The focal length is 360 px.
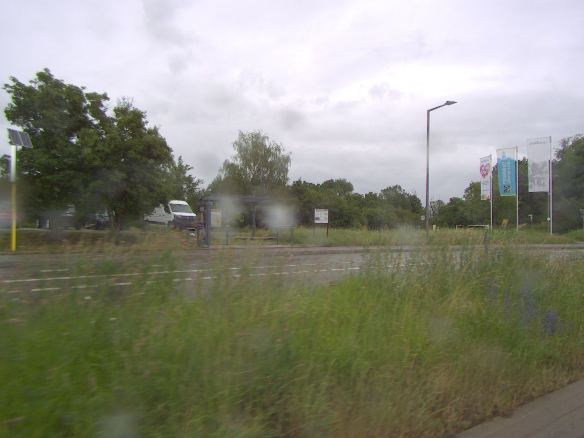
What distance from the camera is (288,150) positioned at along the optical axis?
39947 millimetres

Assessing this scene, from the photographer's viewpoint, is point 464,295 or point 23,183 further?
point 23,183

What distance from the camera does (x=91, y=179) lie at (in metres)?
13.7

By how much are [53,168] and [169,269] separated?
13.7 meters

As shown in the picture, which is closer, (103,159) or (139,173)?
(103,159)

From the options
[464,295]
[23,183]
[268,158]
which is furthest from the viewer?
[268,158]

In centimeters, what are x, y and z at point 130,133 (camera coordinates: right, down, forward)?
(-690, -350, 1517)

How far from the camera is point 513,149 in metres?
31.6

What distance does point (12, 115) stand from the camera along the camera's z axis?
14.2m

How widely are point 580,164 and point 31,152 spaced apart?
9759 cm

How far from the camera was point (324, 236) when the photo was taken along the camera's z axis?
20.8 metres

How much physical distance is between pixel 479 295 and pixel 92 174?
14.3 metres

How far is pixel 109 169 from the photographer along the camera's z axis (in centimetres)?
1417

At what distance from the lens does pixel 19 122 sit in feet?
47.1

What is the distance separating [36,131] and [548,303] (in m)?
17.2

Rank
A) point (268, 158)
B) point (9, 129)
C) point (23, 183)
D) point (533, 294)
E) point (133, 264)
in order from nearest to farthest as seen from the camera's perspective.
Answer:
point (133, 264)
point (533, 294)
point (9, 129)
point (23, 183)
point (268, 158)

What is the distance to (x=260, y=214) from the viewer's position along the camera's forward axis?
41164 mm

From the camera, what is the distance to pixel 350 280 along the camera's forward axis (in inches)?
178

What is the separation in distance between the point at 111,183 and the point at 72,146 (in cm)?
194

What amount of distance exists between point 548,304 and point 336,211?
3507 centimetres

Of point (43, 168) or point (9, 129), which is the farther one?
point (43, 168)

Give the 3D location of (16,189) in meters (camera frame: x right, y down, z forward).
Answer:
(-10.40, -1.06, 13.27)

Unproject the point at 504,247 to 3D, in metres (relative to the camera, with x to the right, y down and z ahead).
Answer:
(2.58, 0.34, 4.45)
